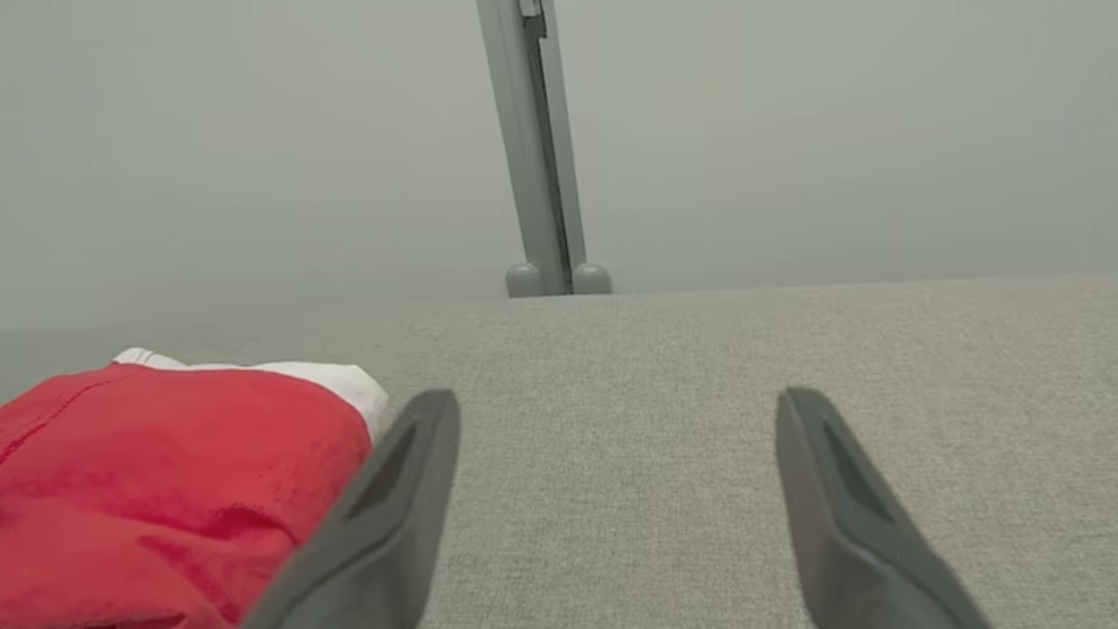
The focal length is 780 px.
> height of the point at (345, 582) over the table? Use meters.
0.167
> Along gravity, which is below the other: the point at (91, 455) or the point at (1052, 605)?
point at (1052, 605)
